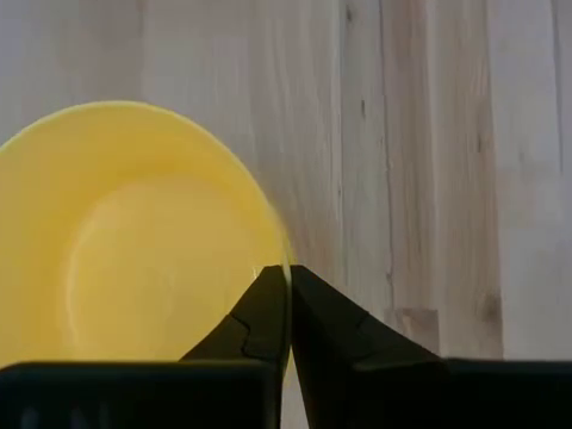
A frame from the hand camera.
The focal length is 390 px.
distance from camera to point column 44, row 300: 15 centimetres
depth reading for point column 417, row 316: 30 centimetres
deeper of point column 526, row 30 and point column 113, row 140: point column 526, row 30
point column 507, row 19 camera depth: 30 centimetres
